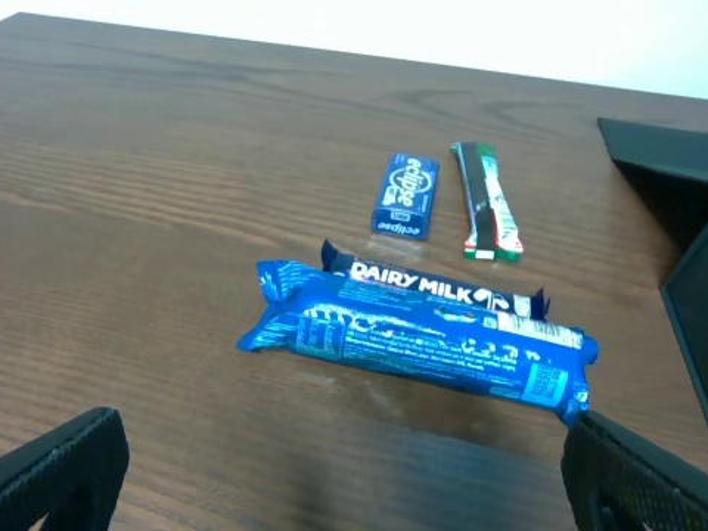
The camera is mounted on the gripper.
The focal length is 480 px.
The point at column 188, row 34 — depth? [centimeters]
60.0 cm

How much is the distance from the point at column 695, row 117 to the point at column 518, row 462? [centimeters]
47.9 cm

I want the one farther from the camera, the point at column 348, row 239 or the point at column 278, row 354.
the point at column 348, row 239

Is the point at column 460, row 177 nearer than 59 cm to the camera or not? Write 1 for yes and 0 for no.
1

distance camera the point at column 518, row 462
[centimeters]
23.5 cm

